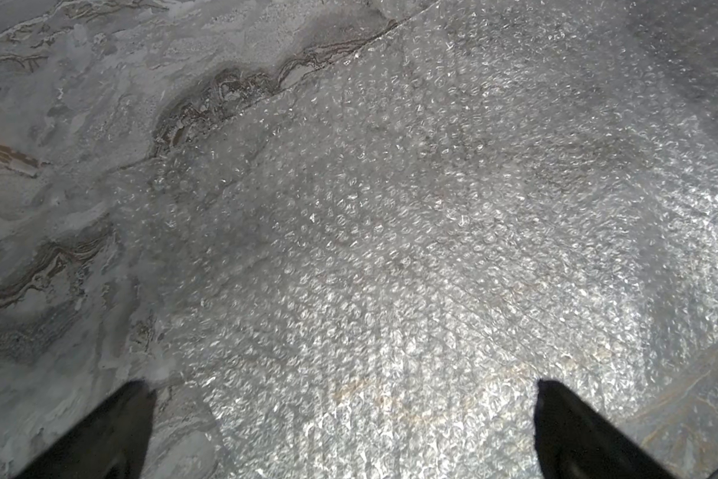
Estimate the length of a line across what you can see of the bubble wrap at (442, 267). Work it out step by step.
True size ≈ 41.1 cm
Edges: (213, 410), (689, 114)
Size in the image = sqrt((689 - 213)^2 + (410 - 114)^2) = 561 px
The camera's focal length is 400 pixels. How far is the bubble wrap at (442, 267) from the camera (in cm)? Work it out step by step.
Depth = focal length * true size / size in the image = 400 * 41.1 / 561 = 29.3 cm
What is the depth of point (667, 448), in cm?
26.2
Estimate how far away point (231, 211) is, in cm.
28.1
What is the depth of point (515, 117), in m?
0.310
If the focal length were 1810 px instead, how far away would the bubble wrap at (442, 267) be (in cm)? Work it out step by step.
Depth = focal length * true size / size in the image = 1810 * 41.1 / 561 = 132.6 cm
